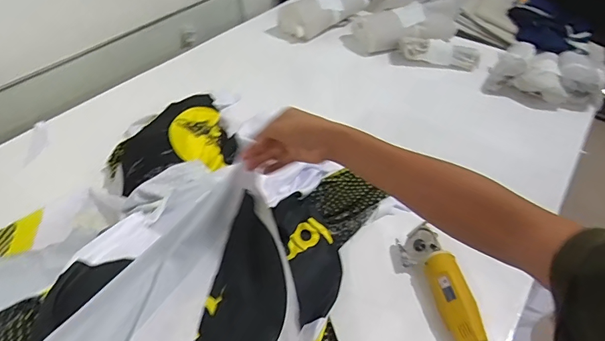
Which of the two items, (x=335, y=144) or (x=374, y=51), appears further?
(x=374, y=51)

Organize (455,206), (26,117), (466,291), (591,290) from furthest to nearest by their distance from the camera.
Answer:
(26,117)
(466,291)
(455,206)
(591,290)

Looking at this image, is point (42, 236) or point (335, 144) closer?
point (335, 144)

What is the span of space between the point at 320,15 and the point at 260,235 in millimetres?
1174

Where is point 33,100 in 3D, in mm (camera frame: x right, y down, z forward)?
(-882, -230, 1432)

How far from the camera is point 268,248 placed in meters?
0.638

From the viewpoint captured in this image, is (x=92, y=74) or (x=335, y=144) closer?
(x=335, y=144)

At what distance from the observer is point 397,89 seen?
1535 millimetres

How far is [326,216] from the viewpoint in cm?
90.7

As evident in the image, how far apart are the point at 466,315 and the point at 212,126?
0.727 metres

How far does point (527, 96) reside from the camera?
1.263m

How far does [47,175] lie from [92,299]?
65.4cm

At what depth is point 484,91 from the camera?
129.8cm

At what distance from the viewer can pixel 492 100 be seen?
4.300ft

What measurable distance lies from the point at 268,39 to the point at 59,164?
87.1cm

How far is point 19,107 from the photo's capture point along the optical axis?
55.47 inches

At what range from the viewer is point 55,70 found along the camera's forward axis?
1.435 m

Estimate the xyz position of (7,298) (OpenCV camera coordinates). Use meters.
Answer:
(-0.516, 0.225, 0.767)

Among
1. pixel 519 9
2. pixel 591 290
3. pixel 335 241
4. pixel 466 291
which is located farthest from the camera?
pixel 519 9

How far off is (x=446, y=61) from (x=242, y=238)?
41.81 inches

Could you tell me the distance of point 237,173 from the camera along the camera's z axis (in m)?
0.653

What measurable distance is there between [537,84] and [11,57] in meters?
1.590

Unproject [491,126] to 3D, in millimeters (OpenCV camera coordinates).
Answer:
(643, -150, 1410)
